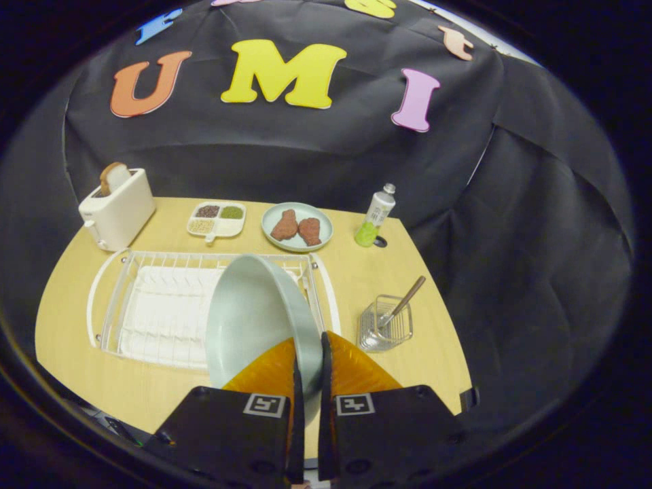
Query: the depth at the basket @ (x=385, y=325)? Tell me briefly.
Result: Roughly 0.404 meters from the viewpoint.
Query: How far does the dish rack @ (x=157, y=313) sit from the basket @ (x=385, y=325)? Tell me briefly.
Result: Roughly 0.468 meters in a straight line.
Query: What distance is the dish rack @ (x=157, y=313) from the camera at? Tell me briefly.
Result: Close to 0.322 meters.
